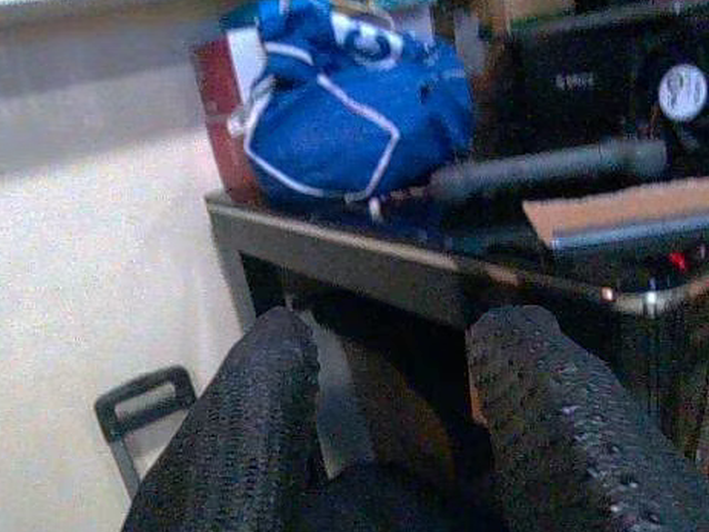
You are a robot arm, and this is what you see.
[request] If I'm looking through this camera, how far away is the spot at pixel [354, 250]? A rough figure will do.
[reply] 607 mm
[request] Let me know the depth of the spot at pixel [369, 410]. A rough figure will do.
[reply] 995 mm
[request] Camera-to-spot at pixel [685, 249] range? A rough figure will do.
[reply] 409 mm
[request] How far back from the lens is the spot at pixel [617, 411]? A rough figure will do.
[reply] 68 mm
